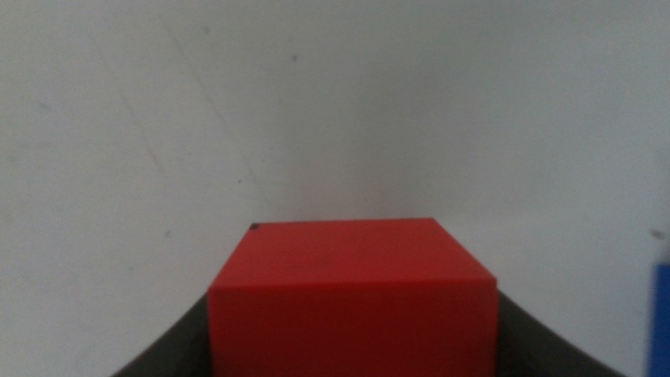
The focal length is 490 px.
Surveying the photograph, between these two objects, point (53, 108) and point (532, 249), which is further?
point (532, 249)

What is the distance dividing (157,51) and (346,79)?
6.5 cm

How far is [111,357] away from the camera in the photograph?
177 mm

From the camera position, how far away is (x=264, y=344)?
0.314 feet

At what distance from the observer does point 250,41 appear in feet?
0.56

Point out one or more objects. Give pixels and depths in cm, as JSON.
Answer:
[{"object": "red cube", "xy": [353, 298], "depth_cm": 9.7}]

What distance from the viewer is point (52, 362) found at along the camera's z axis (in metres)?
0.17

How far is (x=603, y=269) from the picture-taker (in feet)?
0.62

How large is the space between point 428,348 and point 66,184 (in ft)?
0.44

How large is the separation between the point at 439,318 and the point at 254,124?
10.2cm

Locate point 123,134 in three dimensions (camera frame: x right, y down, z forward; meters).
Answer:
(-0.072, -0.019, 0.169)

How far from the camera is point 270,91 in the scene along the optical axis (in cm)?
17.2

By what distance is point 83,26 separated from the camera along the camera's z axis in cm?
16.4

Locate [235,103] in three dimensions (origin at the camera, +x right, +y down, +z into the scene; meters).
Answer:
(-0.035, -0.030, 0.172)

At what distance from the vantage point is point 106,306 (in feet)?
0.57

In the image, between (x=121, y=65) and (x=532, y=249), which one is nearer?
(x=121, y=65)

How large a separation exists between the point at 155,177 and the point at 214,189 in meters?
0.02
